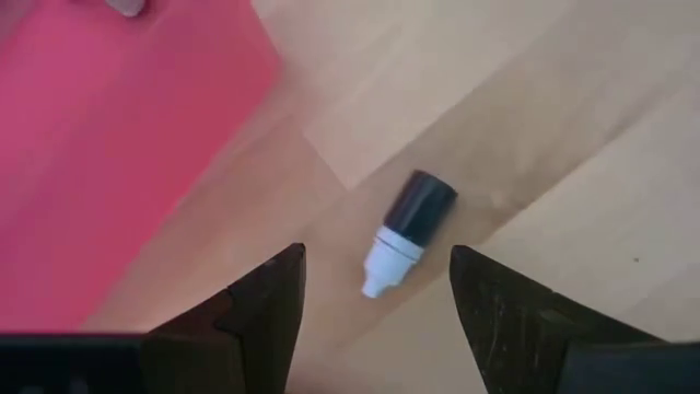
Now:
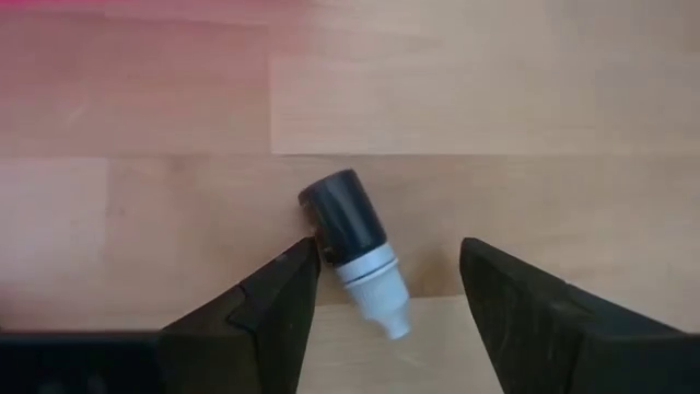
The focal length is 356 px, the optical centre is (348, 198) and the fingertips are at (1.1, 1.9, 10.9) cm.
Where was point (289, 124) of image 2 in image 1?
[345, 163]
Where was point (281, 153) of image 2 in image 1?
[355, 185]
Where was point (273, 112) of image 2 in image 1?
[330, 163]
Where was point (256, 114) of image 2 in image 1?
[322, 172]
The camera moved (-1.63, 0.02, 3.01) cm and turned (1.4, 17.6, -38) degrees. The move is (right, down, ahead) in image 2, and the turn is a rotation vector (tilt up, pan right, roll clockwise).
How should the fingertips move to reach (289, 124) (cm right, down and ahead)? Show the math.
In image 1: (345, 163)
Lens distortion: small
With the camera's turn undone = (345, 163) rotated by (-1.4, -17.6, 38) degrees = (261, 140)
Parallax in x = 261 - 289 = -28 px
Pixels from centre = 261 - 348 = -87 px
Depth = (focal length * move right - pixels from centre * move ahead) / parallax = (356 * (-1.63) - (-87) * 3.01) / (-28) = (-580.28 - (-261.87)) / (-28) = -318.41 / (-28) = 11.4 cm
Right of the camera = (x - centre x) * depth / focal length = (289 - 348) * 11.4 / 356 = -1.9 cm
Down from the camera = (y - centre y) * depth / focal length = (124 - 198) * 11.4 / 356 = -2.4 cm
From the fingertips = (right, down, depth) - fingertips = (-1.9, -2.4, 11.4) - (1.1, 1.9, 10.9) = (-3.0, -4.3, 0.5) cm
If I closed now, would that point be between the fingertips? no
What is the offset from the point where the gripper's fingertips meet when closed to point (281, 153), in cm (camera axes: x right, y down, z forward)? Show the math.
In image 1: (355, 185)
Lens distortion: small
With the camera's turn undone = (355, 185) rotated by (-1.4, -17.6, 38) degrees = (255, 164)
Parallax in x = 255 - 281 = -26 px
Pixels from centre = 255 - 348 = -93 px
Depth = (focal length * move right - pixels from centre * move ahead) / parallax = (356 * (-1.63) - (-93) * 3.01) / (-26) = (-580.28 - (-279.93)) / (-26) = -300.35 / (-26) = 11.6 cm
Right of the camera = (x - centre x) * depth / focal length = (281 - 348) * 11.6 / 356 = -2.2 cm
Down from the camera = (y - centre y) * depth / focal length = (153 - 198) * 11.6 / 356 = -1.5 cm
From the fingertips = (right, down, depth) - fingertips = (-2.2, -1.5, 11.6) - (1.1, 1.9, 10.9) = (-3.3, -3.4, 0.7) cm
If I closed now, would that point be between the fingertips? no
